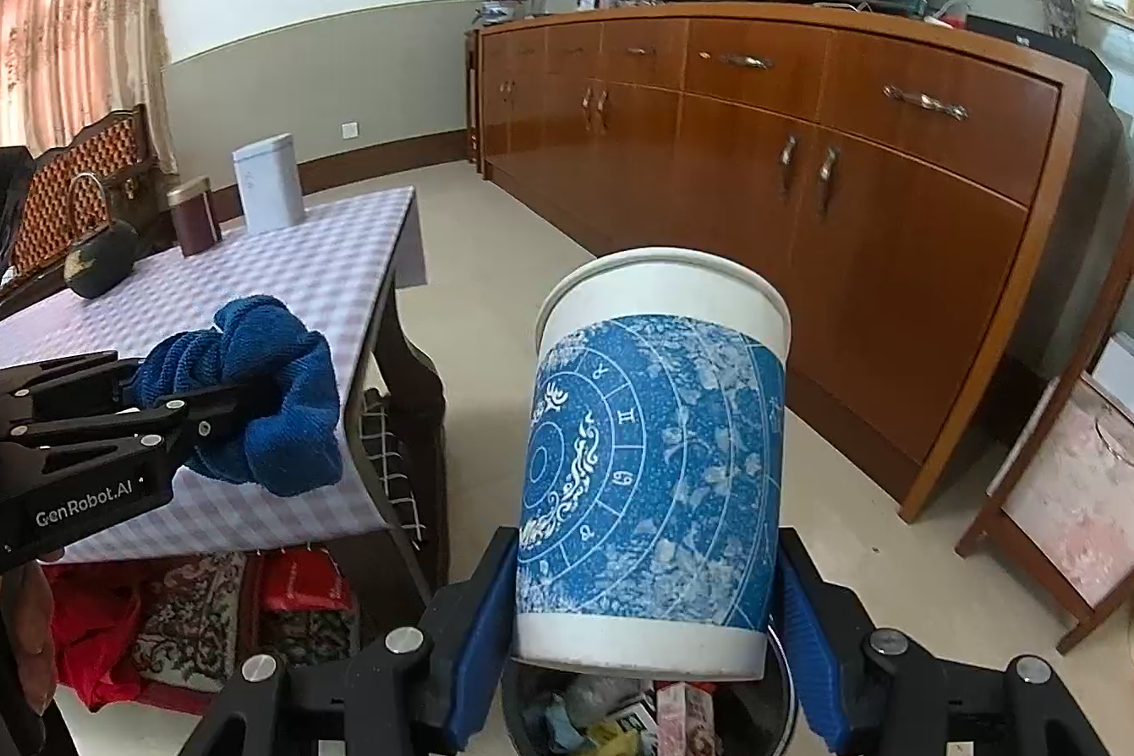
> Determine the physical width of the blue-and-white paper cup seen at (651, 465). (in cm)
5.3 cm
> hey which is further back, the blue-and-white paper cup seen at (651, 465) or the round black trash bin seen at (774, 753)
the round black trash bin
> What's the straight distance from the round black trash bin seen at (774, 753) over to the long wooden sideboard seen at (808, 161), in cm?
83.3 cm
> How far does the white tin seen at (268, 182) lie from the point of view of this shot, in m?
0.503 m
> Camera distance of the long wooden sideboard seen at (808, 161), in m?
0.776 m
